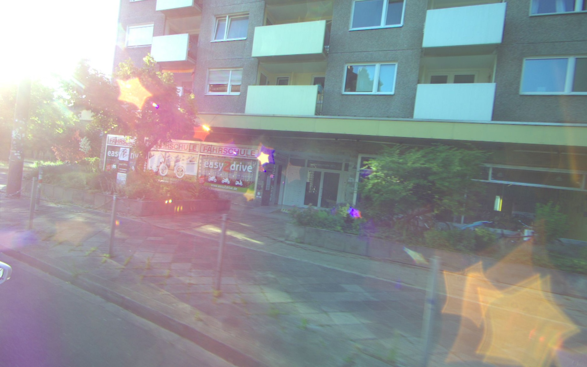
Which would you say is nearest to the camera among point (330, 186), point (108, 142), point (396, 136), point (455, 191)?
point (455, 191)

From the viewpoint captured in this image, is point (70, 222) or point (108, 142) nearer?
point (70, 222)

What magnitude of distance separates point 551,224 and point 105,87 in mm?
13820

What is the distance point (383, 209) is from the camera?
7.01 m

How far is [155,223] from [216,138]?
865cm

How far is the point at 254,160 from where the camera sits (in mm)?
14999

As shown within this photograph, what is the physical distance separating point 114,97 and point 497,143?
1373 centimetres

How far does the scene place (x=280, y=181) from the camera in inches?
690

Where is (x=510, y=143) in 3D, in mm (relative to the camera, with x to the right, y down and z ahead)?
(7063, -1505, 9872)

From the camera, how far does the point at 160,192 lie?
32.9 ft

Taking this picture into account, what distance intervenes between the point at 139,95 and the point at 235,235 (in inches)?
265

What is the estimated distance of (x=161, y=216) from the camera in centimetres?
904

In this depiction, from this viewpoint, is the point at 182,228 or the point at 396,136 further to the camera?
the point at 396,136

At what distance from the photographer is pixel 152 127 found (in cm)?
1217

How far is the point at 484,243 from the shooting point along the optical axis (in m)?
6.12

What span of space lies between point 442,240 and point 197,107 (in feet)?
37.8

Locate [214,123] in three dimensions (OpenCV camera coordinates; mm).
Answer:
(-3782, -3094, 14135)

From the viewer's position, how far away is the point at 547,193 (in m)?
14.5

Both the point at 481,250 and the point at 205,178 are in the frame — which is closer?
the point at 481,250

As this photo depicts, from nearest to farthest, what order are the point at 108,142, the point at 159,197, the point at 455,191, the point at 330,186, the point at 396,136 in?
the point at 455,191, the point at 159,197, the point at 396,136, the point at 330,186, the point at 108,142

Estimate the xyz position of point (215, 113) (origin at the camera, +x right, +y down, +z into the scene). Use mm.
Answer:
(-4163, -3953, 15885)

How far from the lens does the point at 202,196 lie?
11171 mm

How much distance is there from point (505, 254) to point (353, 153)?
784 centimetres
